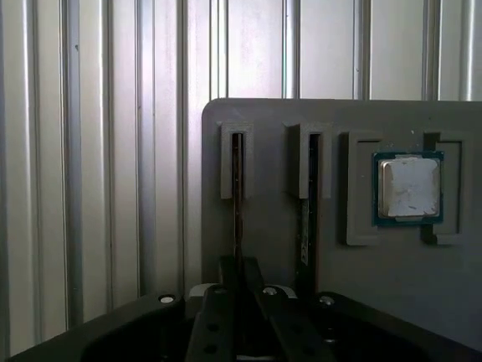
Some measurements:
Width-wise, the square silver processor chip comes in at 3 centimetres.
